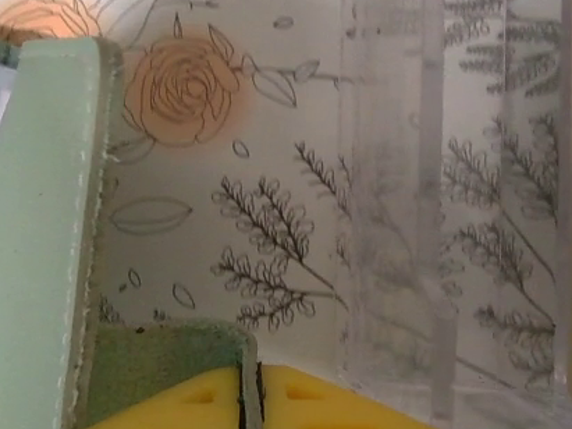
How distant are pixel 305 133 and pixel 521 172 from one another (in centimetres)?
4.5

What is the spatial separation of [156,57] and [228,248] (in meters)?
0.049

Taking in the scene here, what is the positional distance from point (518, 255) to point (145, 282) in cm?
8.2

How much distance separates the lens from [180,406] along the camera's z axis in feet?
0.251

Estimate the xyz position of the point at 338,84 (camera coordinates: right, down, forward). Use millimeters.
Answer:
(11, -29, 119)

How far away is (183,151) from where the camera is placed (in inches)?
4.97

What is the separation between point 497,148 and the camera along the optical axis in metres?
0.113

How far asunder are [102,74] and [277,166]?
5.0 cm

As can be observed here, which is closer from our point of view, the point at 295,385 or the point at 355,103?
the point at 295,385

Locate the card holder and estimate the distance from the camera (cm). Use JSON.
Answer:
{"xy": [24, 230], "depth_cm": 8.4}

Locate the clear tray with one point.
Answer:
[427, 134]

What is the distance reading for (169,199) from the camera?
12.7cm

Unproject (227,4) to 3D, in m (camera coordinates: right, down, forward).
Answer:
(-0.014, -0.049, 0.123)

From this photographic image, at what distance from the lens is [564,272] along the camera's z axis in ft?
0.364

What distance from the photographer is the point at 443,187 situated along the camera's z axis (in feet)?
0.379

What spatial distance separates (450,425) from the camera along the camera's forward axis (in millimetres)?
117

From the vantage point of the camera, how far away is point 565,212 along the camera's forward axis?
0.108m

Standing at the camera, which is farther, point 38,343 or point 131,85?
point 131,85
